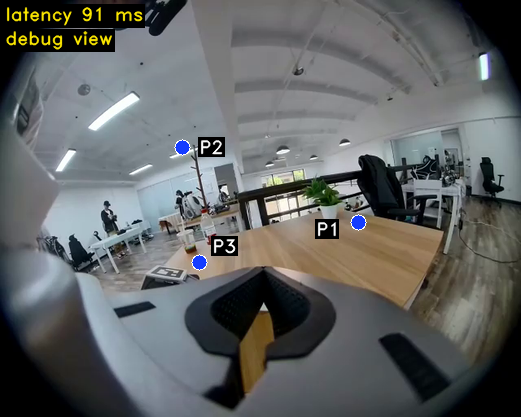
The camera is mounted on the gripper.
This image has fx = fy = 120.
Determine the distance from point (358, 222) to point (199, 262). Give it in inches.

31.6 inches

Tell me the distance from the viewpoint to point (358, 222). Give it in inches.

21.9 inches

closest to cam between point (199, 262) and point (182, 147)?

Point (199, 262)

